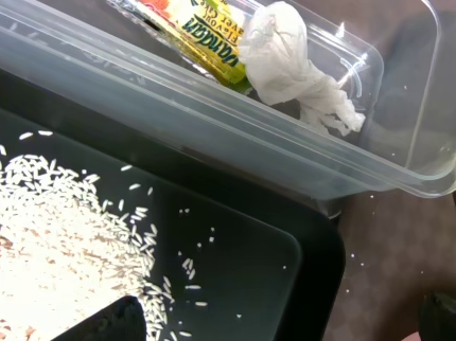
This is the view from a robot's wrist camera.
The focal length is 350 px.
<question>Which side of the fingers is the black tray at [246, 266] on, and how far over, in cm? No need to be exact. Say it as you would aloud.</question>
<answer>left: two centimetres</answer>
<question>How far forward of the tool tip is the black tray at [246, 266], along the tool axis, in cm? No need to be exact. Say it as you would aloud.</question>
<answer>ten centimetres</answer>
